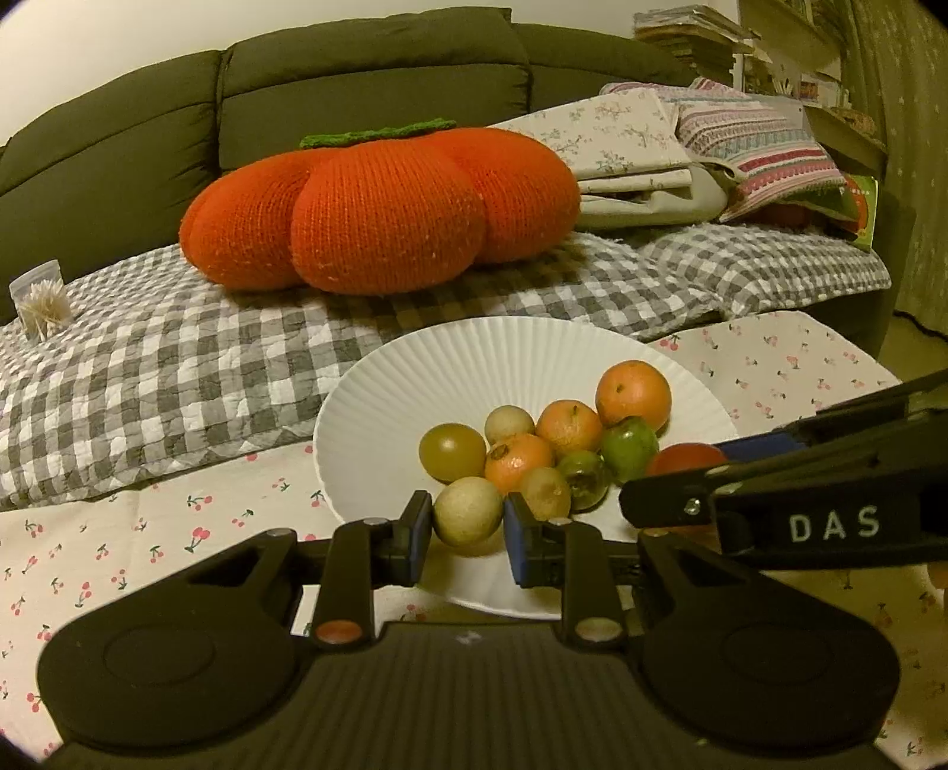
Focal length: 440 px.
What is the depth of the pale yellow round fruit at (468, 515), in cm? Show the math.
Physical size ≈ 2.4 cm
Edges: (468, 477), (468, 548)
Apparent size = 548 − 477 = 71 px
Depth = focal length × physical size / apparent size = 440 × 2.4 / 71 = 14.9 cm
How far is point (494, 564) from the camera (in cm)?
15.2
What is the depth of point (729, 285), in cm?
38.0
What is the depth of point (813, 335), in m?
0.32
